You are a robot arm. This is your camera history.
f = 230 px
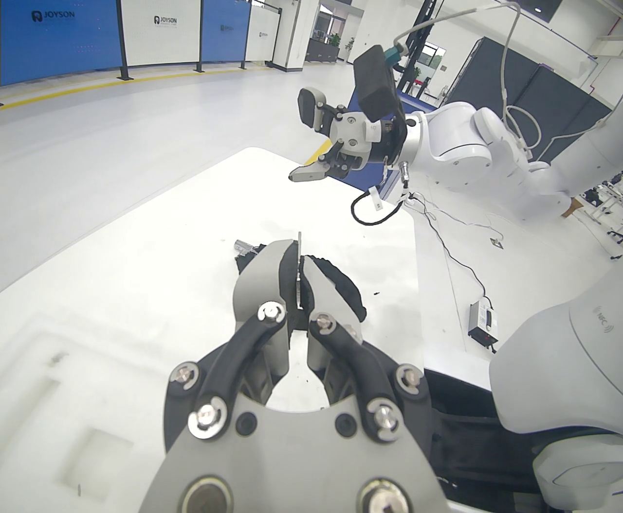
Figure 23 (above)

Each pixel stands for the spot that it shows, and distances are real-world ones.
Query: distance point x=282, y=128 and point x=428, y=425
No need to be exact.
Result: 314 cm
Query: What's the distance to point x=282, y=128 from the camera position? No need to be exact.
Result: 274 cm
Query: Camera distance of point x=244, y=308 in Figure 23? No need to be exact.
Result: 10 cm
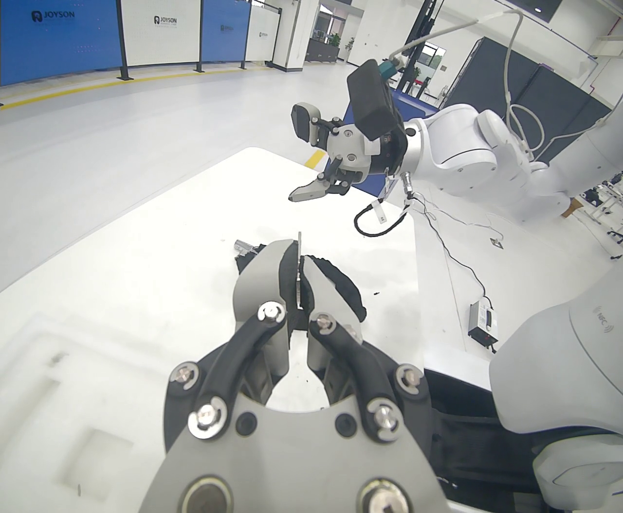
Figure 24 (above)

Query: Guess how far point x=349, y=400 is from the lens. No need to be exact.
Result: 7 cm
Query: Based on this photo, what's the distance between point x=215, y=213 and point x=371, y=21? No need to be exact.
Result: 725 cm
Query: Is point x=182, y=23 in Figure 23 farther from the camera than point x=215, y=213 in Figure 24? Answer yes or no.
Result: yes
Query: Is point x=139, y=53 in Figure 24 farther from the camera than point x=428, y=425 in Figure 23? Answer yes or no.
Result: yes
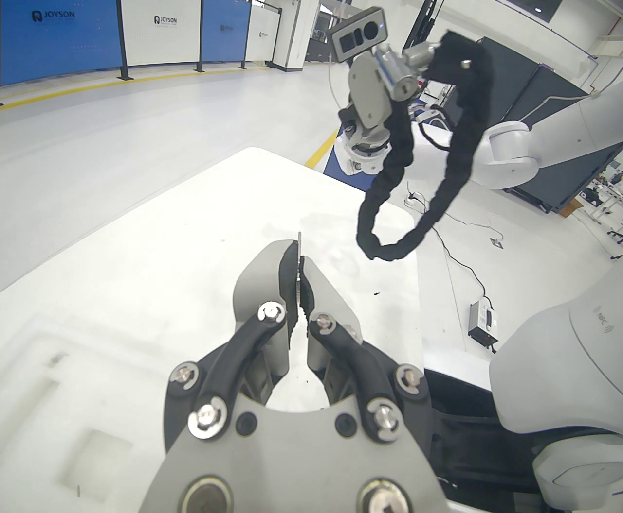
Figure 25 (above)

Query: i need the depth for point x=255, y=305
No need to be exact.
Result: 10 cm
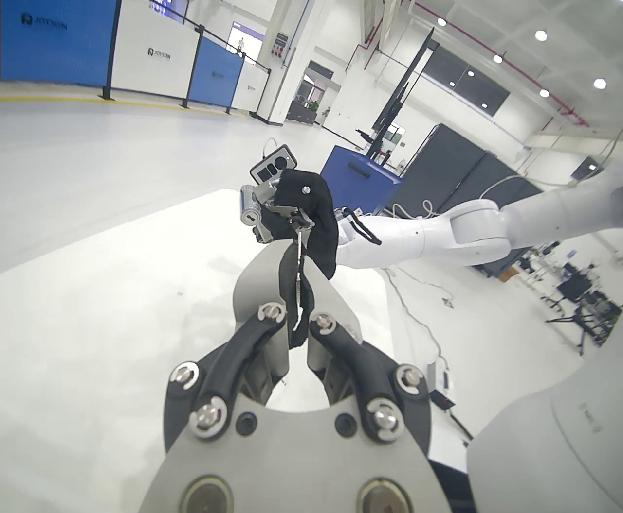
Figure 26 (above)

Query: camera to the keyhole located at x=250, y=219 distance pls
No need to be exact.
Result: 21 cm
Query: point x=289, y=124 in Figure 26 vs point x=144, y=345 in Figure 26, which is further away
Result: point x=289, y=124 in Figure 26
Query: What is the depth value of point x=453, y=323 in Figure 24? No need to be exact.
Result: 138 cm
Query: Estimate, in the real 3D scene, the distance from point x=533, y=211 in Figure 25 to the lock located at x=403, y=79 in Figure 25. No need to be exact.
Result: 491 cm
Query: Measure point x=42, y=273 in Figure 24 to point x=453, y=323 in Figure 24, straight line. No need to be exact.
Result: 173 cm
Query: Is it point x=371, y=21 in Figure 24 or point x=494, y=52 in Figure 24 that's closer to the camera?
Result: point x=494, y=52 in Figure 24
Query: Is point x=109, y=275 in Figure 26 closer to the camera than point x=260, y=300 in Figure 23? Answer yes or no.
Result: no
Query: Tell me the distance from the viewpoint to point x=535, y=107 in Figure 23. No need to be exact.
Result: 269 cm
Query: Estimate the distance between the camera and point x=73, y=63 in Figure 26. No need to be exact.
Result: 198 cm
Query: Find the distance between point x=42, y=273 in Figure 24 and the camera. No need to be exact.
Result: 31 cm
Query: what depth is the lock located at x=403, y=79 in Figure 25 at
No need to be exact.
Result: 16 cm
